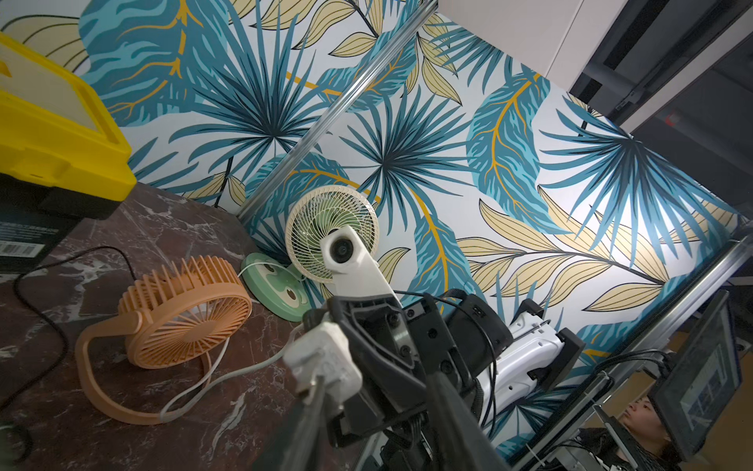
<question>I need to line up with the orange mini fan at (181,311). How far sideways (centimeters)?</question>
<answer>left: 20.6</answer>
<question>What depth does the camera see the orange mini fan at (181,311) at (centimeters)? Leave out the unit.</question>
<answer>28.0</answer>
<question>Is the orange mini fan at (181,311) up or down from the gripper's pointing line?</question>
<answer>down</answer>
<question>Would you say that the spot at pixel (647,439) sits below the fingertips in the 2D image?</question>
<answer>yes</answer>
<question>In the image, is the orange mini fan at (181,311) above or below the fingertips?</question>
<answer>above</answer>
